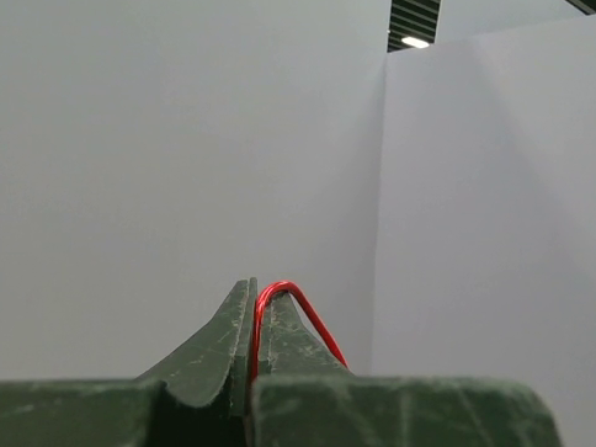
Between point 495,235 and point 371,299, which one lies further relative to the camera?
point 371,299

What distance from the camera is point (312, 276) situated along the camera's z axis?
93.0cm

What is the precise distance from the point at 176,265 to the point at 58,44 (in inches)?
13.31

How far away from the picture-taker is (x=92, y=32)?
0.60 meters

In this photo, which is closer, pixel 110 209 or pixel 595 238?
pixel 110 209

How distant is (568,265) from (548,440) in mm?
837

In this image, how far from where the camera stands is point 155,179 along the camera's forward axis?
2.277ft

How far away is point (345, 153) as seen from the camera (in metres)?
0.94

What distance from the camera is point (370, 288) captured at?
1049 mm

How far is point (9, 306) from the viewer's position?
58.8cm

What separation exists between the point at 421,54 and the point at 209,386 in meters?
0.97

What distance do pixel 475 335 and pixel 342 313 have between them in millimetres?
262

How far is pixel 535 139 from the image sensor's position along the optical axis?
795 millimetres

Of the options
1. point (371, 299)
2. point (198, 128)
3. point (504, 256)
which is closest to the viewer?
point (198, 128)

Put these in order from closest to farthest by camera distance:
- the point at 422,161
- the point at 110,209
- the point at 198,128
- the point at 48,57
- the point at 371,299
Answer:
the point at 48,57 < the point at 110,209 < the point at 198,128 < the point at 422,161 < the point at 371,299

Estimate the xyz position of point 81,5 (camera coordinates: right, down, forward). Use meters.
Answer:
(-0.266, -0.268, 0.589)

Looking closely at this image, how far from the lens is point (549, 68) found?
0.78 metres

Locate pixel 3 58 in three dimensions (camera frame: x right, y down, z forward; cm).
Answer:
(-33.8, -18.9, 54.2)

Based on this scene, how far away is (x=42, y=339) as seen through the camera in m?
0.62

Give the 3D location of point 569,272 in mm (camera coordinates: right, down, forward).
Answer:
(425, 77, 761)

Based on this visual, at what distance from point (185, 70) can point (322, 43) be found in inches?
11.03

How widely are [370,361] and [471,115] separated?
56.1cm

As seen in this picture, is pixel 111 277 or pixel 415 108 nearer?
pixel 111 277
